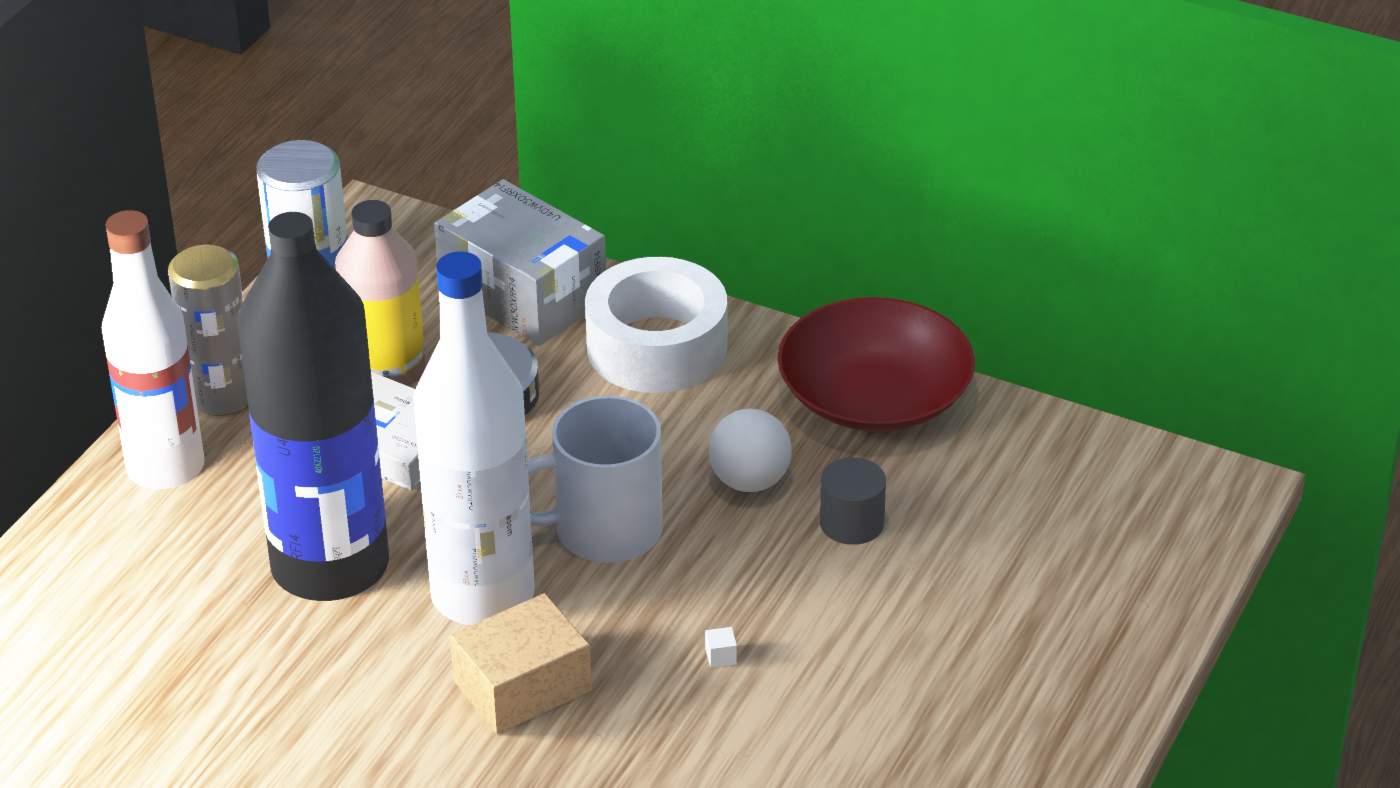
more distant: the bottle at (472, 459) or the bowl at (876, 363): The bowl
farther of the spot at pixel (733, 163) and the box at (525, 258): The spot at pixel (733, 163)
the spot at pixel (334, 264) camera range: 2.49 meters
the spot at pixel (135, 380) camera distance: 2.27 meters
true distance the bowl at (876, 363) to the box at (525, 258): 0.29 meters
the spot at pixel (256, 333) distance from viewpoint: 2.10 meters
